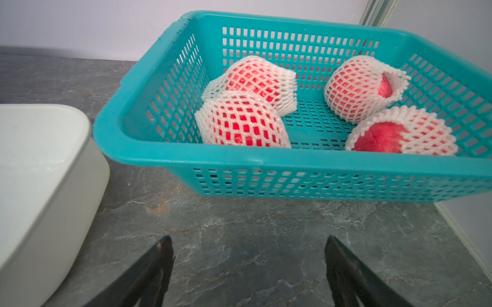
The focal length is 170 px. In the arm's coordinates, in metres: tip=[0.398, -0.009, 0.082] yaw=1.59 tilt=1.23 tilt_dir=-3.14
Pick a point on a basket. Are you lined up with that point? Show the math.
Basket: pixel (146, 131)
Going straight down, the gripper lands at: (244, 274)
Error right in the picture ≈ -0.075 m
Error up in the picture ≈ 0.063 m
Picture right, in the arm's axes = (cos(yaw), sin(yaw)) = (cos(1.59), sin(1.59)) = (-0.019, 1.000)
Picture up, in the arm's axes = (-sin(yaw), cos(yaw)) = (-1.000, -0.019)
Move = error right × picture right + error up × picture up = -0.075 × (-0.019, 1.000) + 0.063 × (-1.000, -0.019) = (-0.062, -0.076) m
Goal = tip + move = (0.398, -0.009) + (-0.062, -0.076) = (0.336, -0.085) m
Length of the move = √((-0.062)² + (-0.076)²) = 0.098 m
Lined up (within 0.02 m)? 0.098 ≥ 0.02, so no
